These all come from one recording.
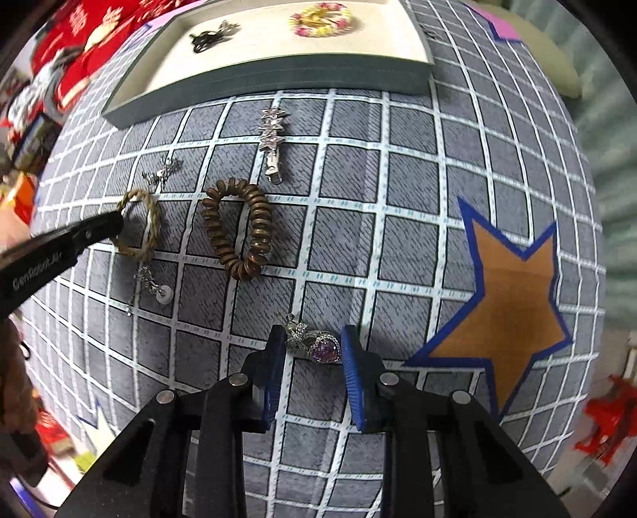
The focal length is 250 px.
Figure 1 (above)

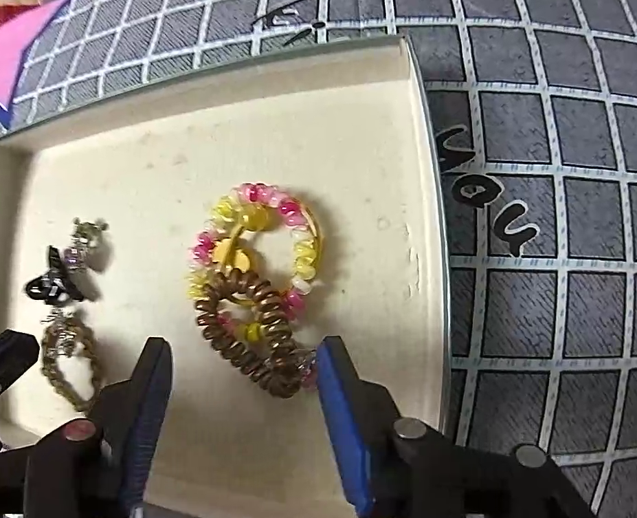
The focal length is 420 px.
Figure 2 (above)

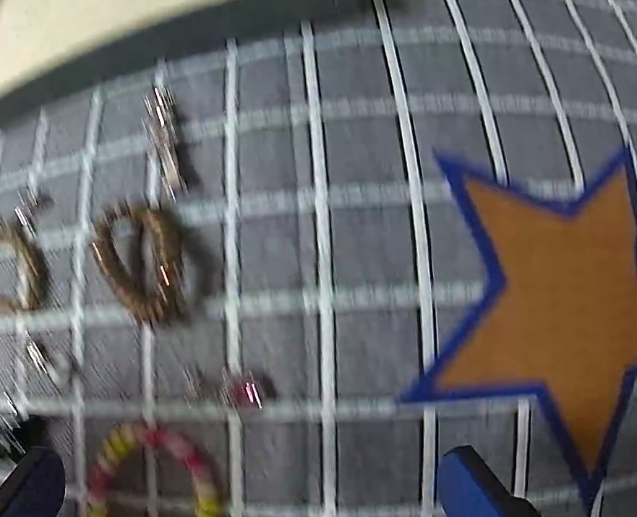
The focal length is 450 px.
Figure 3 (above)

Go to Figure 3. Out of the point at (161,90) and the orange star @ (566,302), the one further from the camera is the point at (161,90).
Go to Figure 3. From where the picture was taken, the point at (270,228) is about 7.3in away.
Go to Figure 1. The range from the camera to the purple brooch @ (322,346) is 4.9in.
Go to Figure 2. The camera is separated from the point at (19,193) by 9.8in.
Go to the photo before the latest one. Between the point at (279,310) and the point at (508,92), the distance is 6.0in.
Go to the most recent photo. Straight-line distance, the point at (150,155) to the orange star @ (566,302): 7.9in.
